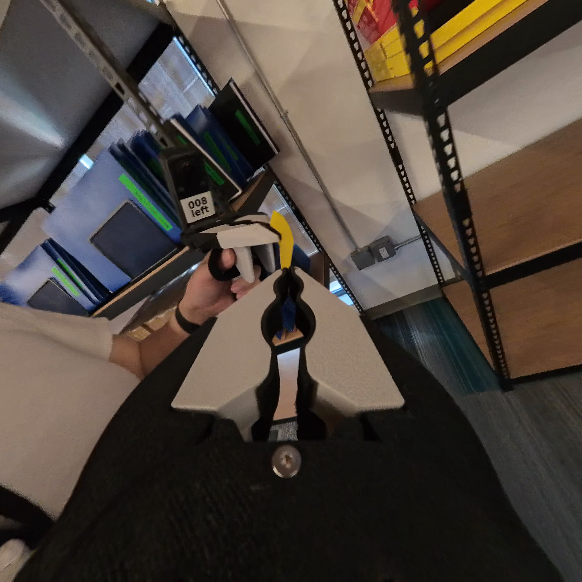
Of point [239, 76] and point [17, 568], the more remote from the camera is point [239, 76].
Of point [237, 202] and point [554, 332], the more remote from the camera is point [554, 332].
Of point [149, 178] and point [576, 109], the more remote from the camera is point [576, 109].
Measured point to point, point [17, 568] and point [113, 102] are 145 centimetres apart.
